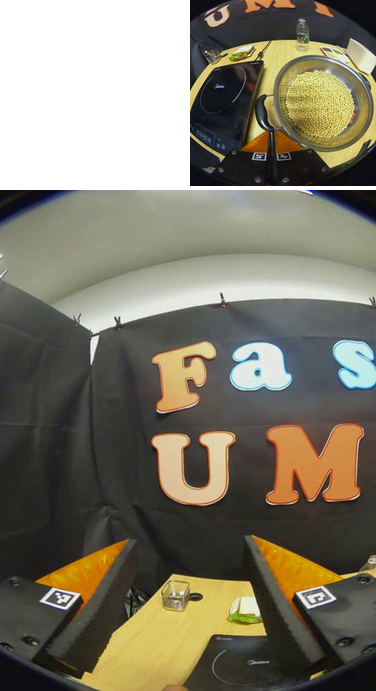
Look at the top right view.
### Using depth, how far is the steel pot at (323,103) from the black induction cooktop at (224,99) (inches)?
About 10.2 inches.

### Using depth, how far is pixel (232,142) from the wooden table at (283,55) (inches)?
About 16.3 inches.

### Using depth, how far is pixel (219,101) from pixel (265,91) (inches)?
About 5.5 inches.

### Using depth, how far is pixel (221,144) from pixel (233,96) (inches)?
About 5.5 inches.

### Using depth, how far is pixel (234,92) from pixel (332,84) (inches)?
About 11.2 inches.

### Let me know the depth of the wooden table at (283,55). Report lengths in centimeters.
That's 35.9 centimeters.

